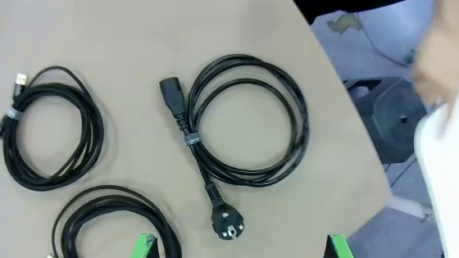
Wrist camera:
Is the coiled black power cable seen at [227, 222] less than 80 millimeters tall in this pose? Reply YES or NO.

YES

